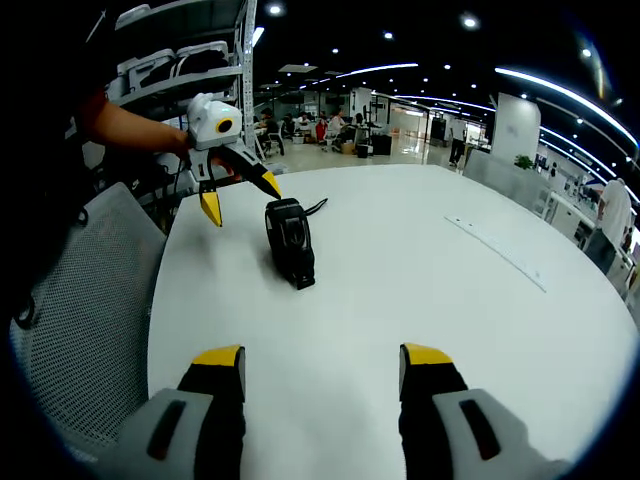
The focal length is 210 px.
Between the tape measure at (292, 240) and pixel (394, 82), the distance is 22.0 ft.
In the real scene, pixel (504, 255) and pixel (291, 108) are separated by 20.4 ft, point to point.
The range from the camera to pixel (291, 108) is 16.3 ft.
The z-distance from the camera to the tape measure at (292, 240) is 0.8 ft.
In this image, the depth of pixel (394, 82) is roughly 14.7 ft.
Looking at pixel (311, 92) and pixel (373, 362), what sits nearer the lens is pixel (373, 362).
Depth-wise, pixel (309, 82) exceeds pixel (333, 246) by 14.4 ft.
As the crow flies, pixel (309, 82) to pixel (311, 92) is 1.1 ft.
